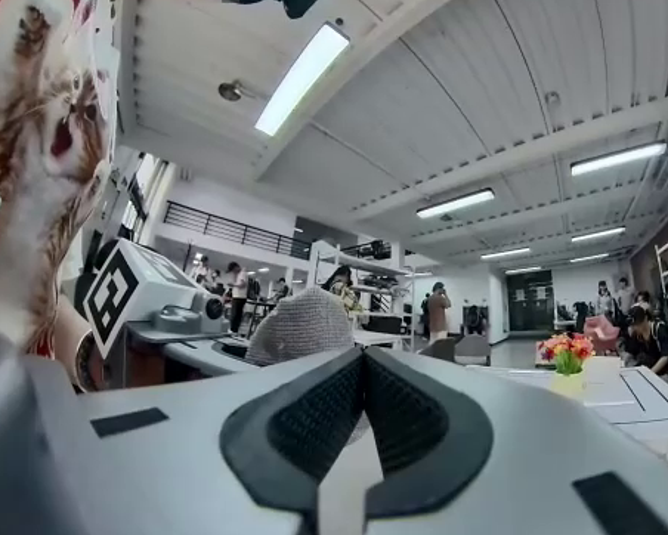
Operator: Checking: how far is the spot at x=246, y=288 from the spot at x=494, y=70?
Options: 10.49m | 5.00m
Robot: 5.00m
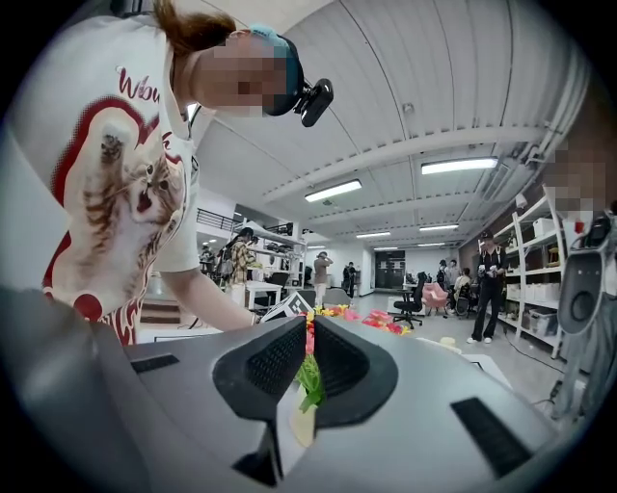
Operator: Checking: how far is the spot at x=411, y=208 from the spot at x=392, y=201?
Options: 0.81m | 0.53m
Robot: 0.53m
